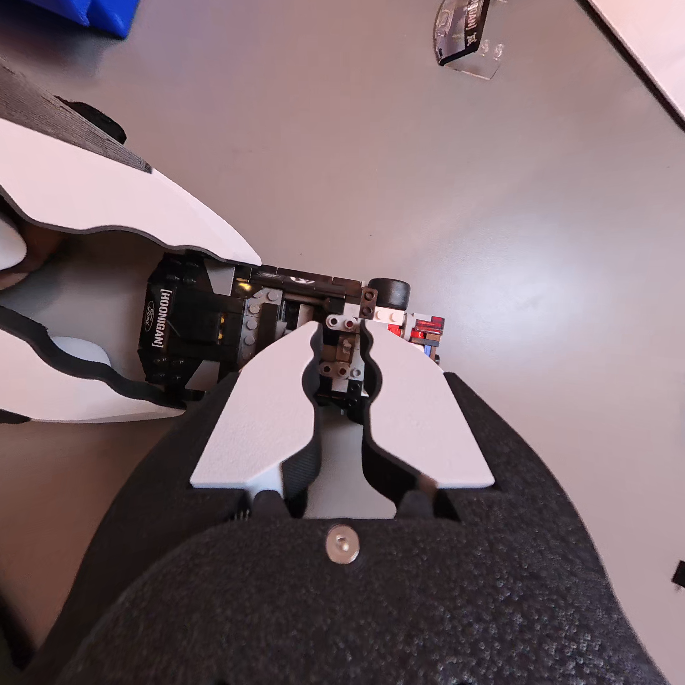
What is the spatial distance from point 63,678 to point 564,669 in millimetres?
65

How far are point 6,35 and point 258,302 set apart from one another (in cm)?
20.3

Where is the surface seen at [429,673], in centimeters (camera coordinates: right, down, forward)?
(1.1, 4.3, 3.7)

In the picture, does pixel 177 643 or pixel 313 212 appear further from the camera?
pixel 313 212

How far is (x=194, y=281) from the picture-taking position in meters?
0.140

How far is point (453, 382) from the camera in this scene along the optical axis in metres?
0.091

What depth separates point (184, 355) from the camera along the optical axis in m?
0.140

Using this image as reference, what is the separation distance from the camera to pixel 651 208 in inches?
7.21

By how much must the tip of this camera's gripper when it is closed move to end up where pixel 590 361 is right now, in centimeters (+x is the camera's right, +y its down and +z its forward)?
(16.0, 2.0, 4.0)

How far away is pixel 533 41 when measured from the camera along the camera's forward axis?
6.88 inches

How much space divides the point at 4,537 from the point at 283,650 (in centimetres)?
23.6

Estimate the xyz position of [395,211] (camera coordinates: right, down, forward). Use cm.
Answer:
(3.2, -7.9, 17.4)

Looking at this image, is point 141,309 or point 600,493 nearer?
point 141,309

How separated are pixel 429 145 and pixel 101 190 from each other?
0.169m

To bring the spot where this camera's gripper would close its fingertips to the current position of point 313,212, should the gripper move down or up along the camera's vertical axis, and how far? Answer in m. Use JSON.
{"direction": "up", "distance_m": 0.069}

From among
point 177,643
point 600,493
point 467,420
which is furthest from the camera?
point 600,493

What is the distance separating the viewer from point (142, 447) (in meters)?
0.169

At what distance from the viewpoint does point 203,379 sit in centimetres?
14.4

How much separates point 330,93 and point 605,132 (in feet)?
0.565

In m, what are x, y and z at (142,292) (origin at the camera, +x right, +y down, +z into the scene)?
(-0.116, -0.029, 0.166)

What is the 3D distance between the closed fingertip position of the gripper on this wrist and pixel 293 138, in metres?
0.118

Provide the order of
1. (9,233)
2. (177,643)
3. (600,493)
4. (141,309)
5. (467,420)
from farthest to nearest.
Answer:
1. (600,493)
2. (141,309)
3. (9,233)
4. (467,420)
5. (177,643)

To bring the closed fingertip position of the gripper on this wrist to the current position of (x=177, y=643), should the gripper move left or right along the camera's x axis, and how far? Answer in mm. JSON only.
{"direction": "left", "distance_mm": 22}

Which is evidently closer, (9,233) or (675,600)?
(9,233)

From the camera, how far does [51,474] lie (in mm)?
166

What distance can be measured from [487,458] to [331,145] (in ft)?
0.595

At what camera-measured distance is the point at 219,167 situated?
16.6 cm
